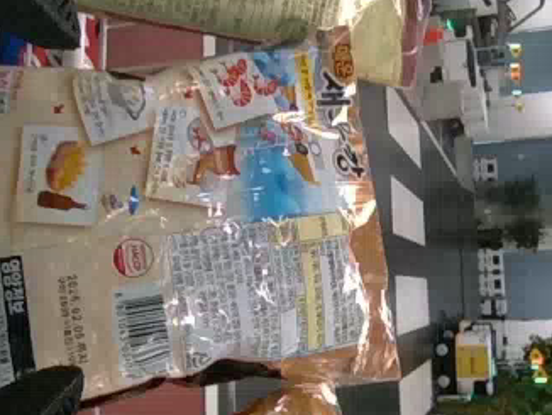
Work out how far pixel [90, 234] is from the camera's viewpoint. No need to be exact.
Around 11 inches.
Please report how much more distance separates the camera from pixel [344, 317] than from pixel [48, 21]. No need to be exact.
Depth difference is 6 inches.
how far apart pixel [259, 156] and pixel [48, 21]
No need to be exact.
Around 6 inches, point to point.
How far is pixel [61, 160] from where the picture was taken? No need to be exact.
About 11 inches from the camera.
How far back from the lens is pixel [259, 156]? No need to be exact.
The depth is 11 inches.
